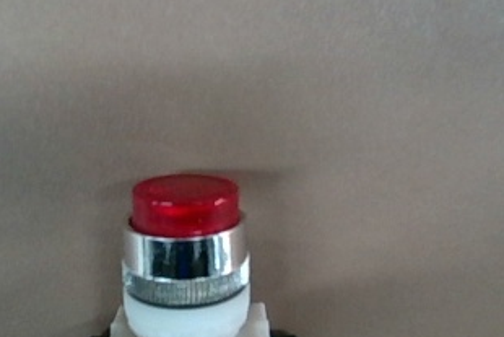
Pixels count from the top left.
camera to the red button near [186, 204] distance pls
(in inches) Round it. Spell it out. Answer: Five inches
